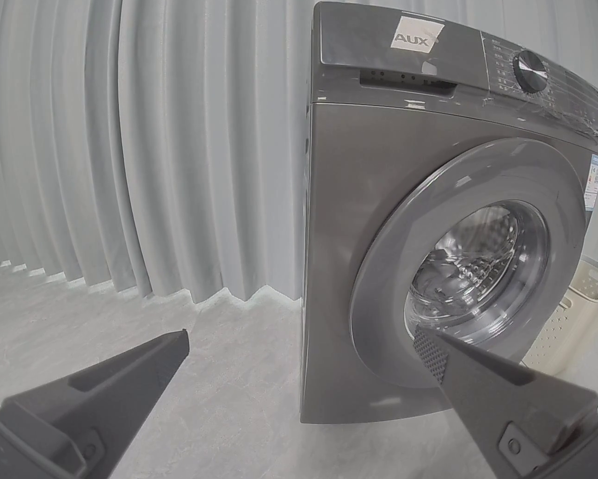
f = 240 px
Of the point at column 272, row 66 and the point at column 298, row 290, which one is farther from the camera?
the point at column 298, row 290

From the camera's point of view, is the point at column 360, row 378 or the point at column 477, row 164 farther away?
the point at column 360, row 378

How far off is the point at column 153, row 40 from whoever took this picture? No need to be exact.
around 570 mm

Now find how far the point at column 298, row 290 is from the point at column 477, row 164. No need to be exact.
around 810 mm

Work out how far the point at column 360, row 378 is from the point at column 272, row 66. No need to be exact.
around 871 mm

